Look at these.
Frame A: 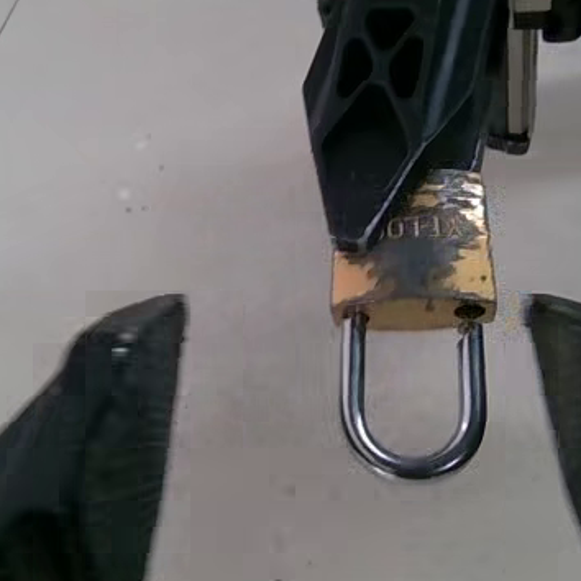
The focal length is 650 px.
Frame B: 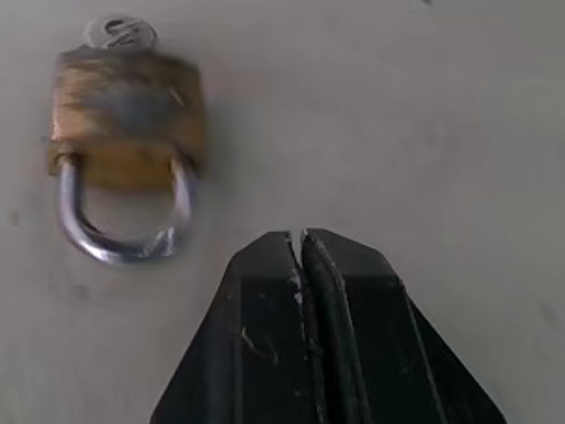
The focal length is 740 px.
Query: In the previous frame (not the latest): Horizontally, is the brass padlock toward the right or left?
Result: right
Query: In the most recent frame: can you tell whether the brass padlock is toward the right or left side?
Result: left
